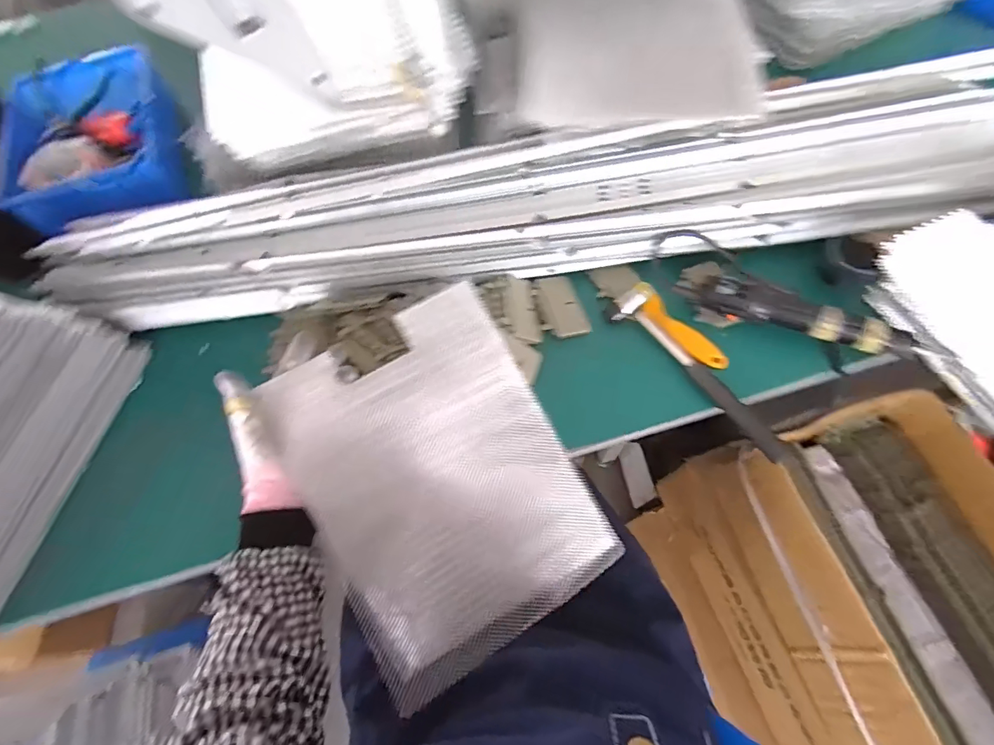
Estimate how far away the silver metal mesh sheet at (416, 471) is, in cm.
45.3
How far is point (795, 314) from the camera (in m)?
0.486
